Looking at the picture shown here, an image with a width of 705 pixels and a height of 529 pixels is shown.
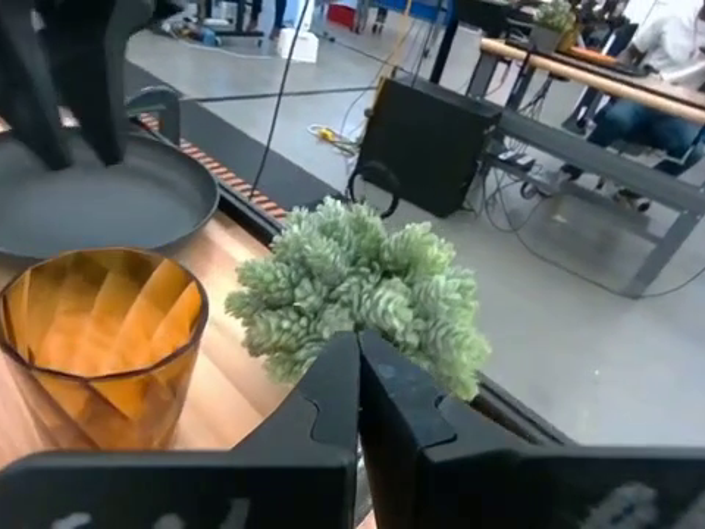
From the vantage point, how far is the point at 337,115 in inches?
138.16

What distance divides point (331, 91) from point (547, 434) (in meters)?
3.929

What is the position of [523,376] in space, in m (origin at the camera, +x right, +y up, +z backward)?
(0.600, -0.398, -1.728)

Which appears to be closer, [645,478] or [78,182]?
[645,478]

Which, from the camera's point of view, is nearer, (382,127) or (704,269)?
(382,127)

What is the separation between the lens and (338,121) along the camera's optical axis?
340.2 cm

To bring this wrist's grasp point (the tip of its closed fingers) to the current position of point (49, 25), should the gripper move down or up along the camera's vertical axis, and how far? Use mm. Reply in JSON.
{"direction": "up", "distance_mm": 128}

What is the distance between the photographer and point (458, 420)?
0.067 metres

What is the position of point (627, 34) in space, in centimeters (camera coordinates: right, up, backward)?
(143.1, 120.1, -258.7)

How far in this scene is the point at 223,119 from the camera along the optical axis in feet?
9.542

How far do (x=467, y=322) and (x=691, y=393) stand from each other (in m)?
2.083

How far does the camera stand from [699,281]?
2729 millimetres

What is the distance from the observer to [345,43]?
16.969 ft

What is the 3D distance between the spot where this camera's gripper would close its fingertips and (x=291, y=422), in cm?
4.7

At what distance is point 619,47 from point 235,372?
9.730 feet

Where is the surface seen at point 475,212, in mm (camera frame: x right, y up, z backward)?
(679, 293, -2727)

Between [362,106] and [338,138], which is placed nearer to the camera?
[338,138]

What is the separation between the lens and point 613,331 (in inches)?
83.22

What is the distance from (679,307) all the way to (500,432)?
283.2cm

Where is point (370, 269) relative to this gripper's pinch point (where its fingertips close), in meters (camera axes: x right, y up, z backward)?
(0.008, 0.016, -0.158)

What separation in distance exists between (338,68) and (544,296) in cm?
316.7

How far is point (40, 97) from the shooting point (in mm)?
171

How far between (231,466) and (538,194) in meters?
3.309

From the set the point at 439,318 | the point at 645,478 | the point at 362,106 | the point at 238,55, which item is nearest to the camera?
the point at 645,478

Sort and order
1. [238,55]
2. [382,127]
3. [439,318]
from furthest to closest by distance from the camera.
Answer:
[238,55] → [382,127] → [439,318]

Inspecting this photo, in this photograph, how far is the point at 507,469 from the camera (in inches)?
1.70

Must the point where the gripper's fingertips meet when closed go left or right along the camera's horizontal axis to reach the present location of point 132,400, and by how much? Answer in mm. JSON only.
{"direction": "left", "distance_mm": 95}
